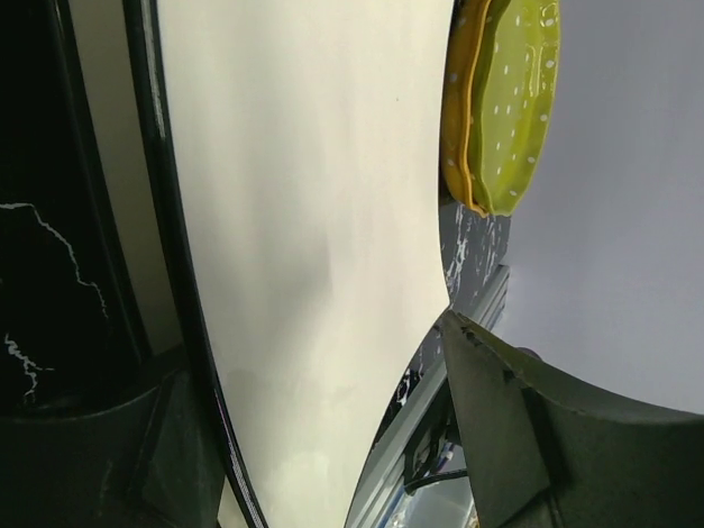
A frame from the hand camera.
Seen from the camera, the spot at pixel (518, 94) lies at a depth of 38.8 cm.
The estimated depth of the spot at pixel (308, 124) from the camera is 14.2 cm.
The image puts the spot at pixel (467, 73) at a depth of 28.7 cm.
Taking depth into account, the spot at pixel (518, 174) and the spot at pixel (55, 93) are 40.5 cm apart.
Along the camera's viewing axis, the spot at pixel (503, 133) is 38.2 cm out.
